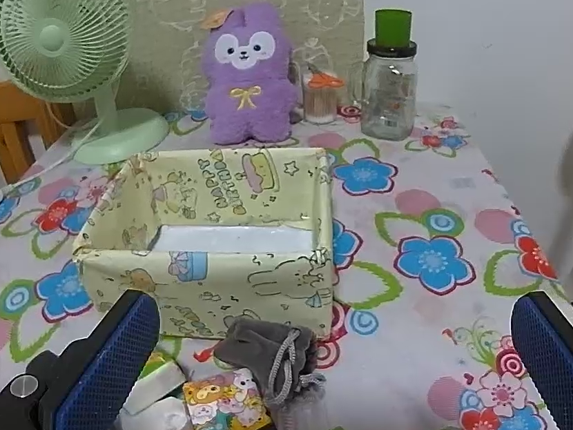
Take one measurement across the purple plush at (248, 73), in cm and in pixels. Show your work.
Physical size ≈ 12.5 cm
Endpoints: (207, 76), (290, 71)
Apparent size = √((290 - 207)² + (76 - 71)²) = 83 px
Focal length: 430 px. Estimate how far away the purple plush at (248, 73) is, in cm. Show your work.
Depth = focal length × physical size / apparent size = 430 × 12.5 / 83 = 64.8 cm
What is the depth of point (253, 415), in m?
0.235
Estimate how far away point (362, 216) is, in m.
0.474
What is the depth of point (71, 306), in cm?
34.2
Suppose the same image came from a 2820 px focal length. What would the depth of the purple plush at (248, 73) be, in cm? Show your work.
Depth = focal length × physical size / apparent size = 2820 × 12.5 / 83 = 424.7 cm
